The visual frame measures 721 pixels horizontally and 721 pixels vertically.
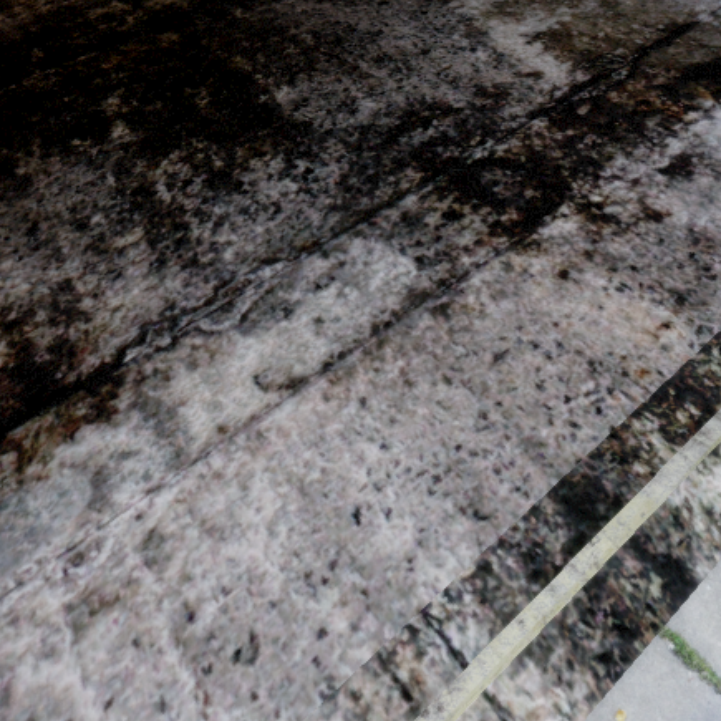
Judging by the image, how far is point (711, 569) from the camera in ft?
6.71

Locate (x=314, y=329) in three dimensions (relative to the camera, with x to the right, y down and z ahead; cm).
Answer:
(-24, -17, 278)

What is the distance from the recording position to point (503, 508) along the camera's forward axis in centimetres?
217

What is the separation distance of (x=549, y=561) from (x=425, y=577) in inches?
18.6

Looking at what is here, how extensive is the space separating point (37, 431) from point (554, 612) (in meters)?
2.41

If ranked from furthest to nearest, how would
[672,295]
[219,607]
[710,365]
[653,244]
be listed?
[653,244] → [672,295] → [710,365] → [219,607]

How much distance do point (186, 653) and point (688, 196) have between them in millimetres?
3398

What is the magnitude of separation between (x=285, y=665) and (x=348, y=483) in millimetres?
677

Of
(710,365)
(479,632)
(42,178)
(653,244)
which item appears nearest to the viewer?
(479,632)

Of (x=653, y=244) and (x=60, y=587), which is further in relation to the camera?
(x=653, y=244)

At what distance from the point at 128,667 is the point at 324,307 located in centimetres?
172

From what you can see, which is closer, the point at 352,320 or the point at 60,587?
the point at 60,587

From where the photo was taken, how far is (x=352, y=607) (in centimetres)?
205

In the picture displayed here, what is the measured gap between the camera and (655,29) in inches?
159

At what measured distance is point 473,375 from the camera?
251cm

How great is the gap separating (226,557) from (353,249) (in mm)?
1738

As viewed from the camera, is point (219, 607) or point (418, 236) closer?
point (219, 607)

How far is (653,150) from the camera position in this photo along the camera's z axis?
10.6 ft

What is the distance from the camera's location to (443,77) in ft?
13.1

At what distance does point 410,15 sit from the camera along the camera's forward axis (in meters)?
4.62

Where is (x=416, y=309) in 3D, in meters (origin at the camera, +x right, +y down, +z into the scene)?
(0.30, -0.28, 2.77)

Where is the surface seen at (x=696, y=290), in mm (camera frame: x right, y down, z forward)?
(1724, -361, 2615)

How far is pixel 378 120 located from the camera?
3757mm
